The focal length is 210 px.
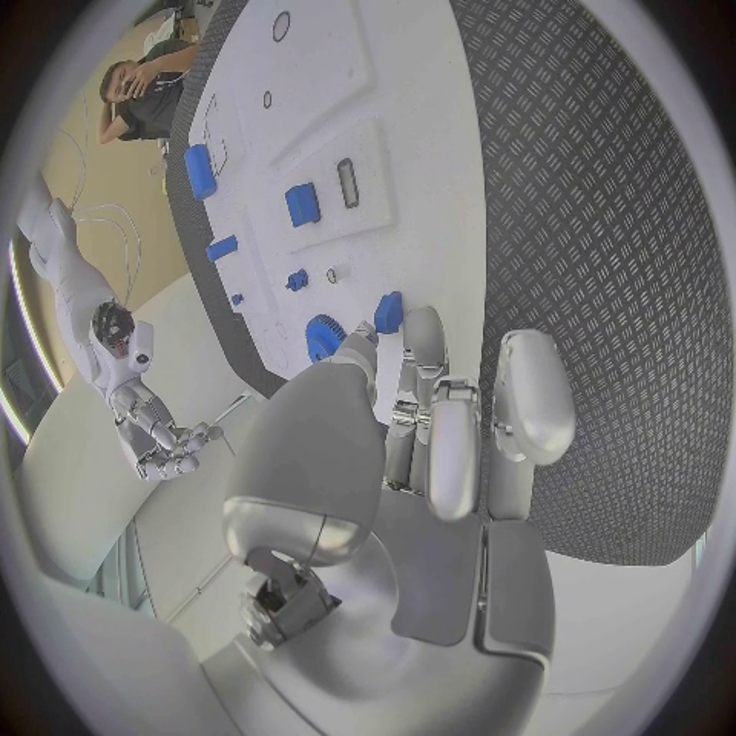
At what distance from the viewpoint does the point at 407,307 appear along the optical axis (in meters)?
0.137

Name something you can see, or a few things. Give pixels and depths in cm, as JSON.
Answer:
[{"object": "small blue peg", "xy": [388, 313], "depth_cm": 12.9}]

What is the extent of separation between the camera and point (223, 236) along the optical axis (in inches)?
8.45

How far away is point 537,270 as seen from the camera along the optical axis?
83 millimetres

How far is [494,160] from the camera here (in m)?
0.071

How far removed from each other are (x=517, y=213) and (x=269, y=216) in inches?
7.79

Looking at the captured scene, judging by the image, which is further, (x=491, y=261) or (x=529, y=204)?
(x=491, y=261)

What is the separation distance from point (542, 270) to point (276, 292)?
243mm

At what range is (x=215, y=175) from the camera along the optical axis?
173mm

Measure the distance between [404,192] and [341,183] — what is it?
39 mm

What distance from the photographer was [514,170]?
68 mm

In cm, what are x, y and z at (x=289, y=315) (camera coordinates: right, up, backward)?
(-9.7, 5.1, -22.8)

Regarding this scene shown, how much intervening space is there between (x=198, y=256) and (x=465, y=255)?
1.828 ft

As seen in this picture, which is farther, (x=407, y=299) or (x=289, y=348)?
(x=289, y=348)

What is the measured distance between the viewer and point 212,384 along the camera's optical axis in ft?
3.604

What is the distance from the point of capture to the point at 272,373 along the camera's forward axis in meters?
0.373

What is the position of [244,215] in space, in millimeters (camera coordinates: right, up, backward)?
(-139, 135, -179)

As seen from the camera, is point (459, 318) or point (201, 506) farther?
point (201, 506)
